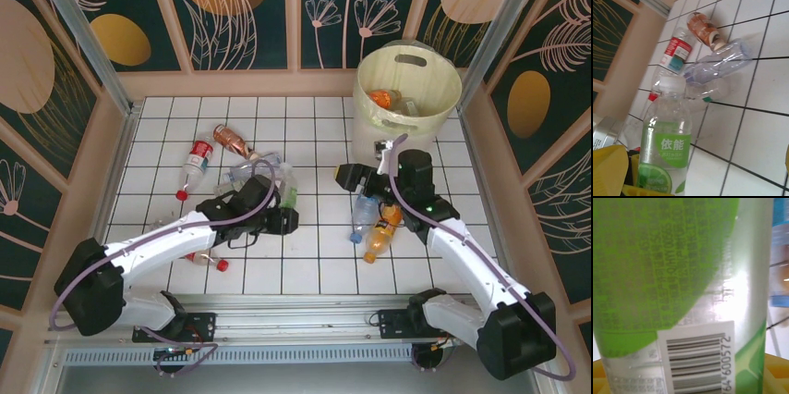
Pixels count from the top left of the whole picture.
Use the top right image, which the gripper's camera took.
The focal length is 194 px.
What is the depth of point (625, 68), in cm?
78.6
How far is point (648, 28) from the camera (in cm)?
84.5
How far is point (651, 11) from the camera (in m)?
0.853
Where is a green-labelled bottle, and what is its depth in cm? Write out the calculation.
Pixel: (665, 154)
Endpoints: (642, 130), (691, 138)
Size in pixels = √((691 − 642)² + (138 − 130)²) = 50 px
Actual size ≈ 5.8 cm
Distance = focal length × actual size / size in pixels = 194 × 5.8 / 50 = 22.5 cm
